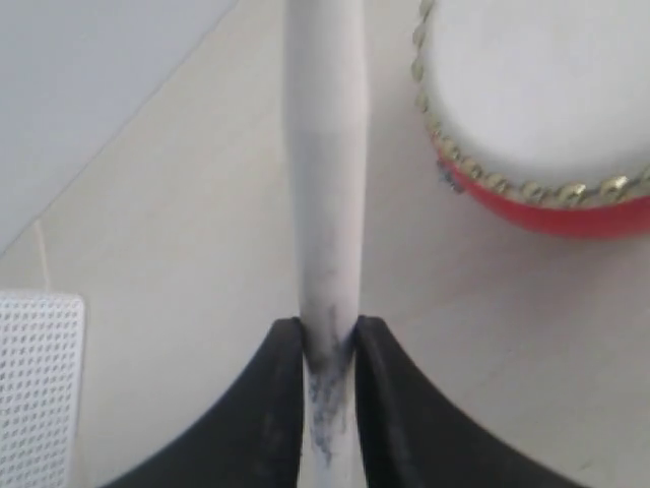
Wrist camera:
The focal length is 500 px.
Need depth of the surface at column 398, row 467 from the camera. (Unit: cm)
6.3 centimeters
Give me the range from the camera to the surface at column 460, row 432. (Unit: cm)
7.1 centimeters
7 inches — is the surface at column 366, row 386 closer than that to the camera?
Yes
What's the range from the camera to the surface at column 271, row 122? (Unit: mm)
379 millimeters
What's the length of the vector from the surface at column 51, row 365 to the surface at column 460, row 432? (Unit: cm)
48.0 centimeters
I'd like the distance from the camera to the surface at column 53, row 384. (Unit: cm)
45.9 centimeters
